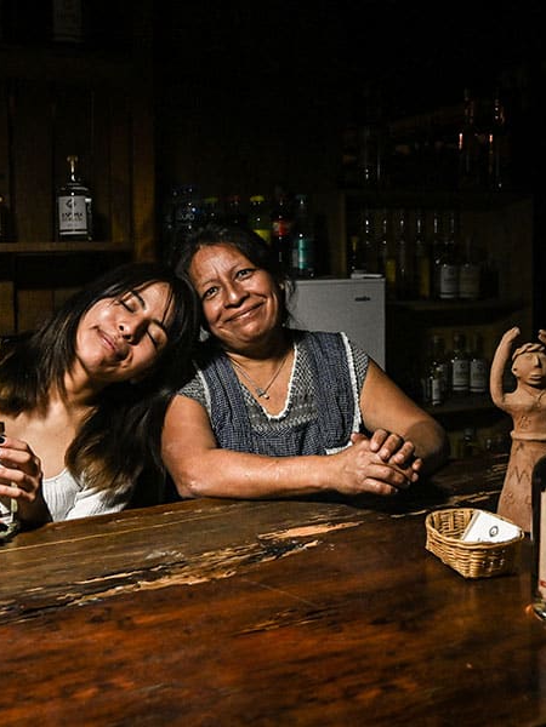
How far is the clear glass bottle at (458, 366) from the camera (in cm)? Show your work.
Edge pixels: (460, 333), (460, 392)
Physical size ≈ 24.8 cm
Size in the image = 392 − 333 = 59 px
Focal length ≈ 860 px
Depth = focal length × physical size ÷ size in the image = 860 × 24.8 ÷ 59 = 361.5 cm
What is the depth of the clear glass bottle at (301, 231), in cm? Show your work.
Edge pixels: (300, 194), (304, 278)
Physical size ≈ 31.2 cm
Size in the image = √((304 − 300)² + (278 − 194)²) = 84 px
Depth = focal length × physical size ÷ size in the image = 860 × 31.2 ÷ 84 = 319.4 cm
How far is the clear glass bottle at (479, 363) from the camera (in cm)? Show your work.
Edge pixels: (481, 334), (479, 394)
Physical size ≈ 25.7 cm
Size in the image = √((481 − 479)² + (394 − 334)²) = 60 px
Depth = focal length × physical size ÷ size in the image = 860 × 25.7 ÷ 60 = 368.4 cm
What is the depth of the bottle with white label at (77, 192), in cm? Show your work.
Edge pixels: (75, 155), (74, 240)
Physical size ≈ 27.9 cm
Size in the image = √((75 − 74)² + (240 − 155)²) = 85 px
Depth = focal length × physical size ÷ size in the image = 860 × 27.9 ÷ 85 = 282.3 cm
